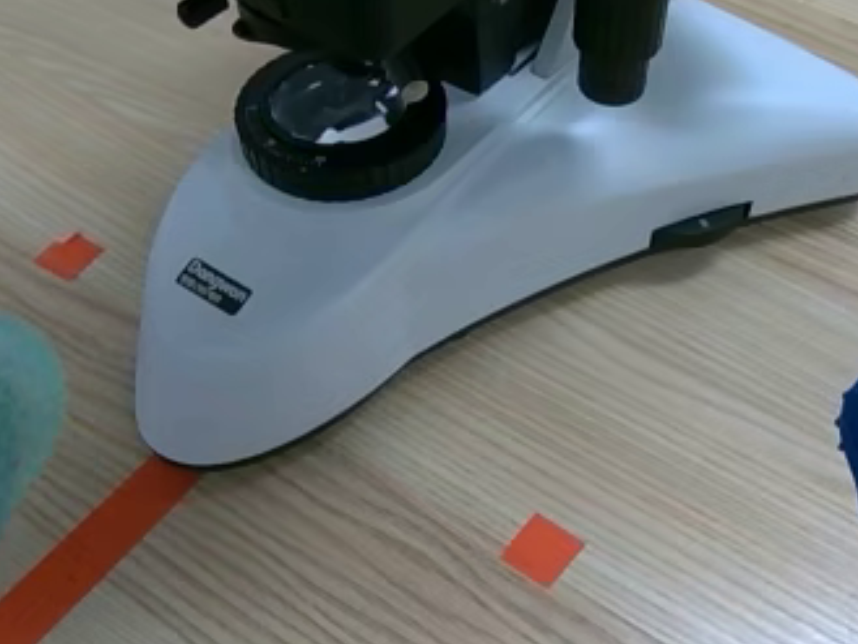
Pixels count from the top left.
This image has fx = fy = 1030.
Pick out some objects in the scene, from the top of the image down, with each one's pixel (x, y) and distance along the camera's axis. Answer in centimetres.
orange tape strip: [69, 256]; 38.0 cm
orange tape square: [541, 551]; 31.4 cm

